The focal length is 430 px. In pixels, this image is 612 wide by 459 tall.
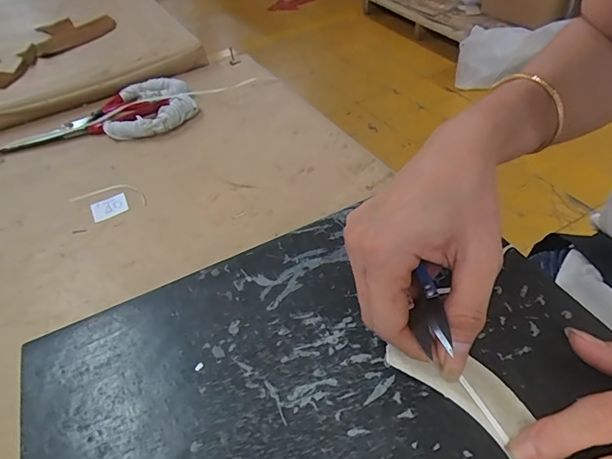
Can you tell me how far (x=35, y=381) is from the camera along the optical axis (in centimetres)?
25.0

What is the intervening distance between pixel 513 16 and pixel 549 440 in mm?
1997

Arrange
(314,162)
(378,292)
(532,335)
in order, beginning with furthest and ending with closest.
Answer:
1. (314,162)
2. (532,335)
3. (378,292)

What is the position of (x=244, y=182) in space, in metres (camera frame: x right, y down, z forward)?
(-0.056, -0.043, 0.392)

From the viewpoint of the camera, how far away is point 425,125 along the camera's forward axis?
5.607 feet

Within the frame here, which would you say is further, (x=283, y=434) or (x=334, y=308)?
(x=334, y=308)

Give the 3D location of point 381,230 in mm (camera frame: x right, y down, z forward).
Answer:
(37, 1, 209)

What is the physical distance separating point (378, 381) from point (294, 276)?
0.086 metres

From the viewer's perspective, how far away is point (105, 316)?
0.276 meters

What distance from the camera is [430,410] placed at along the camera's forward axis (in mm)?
215

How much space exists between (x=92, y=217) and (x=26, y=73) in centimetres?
30.5

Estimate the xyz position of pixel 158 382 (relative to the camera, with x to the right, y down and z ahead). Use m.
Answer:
(-0.082, 0.086, 0.241)

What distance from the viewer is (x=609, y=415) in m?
0.176

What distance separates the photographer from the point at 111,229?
36.9 centimetres

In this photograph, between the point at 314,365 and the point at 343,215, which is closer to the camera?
the point at 314,365

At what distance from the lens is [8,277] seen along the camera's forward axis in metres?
0.339

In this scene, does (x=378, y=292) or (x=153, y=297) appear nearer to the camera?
(x=378, y=292)

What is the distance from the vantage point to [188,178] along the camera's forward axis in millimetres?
410

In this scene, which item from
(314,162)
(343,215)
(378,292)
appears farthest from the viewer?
(314,162)

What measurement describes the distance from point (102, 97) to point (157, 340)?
15.62 inches

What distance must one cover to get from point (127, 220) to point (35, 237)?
0.081 metres

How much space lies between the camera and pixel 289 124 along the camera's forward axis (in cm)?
44.9
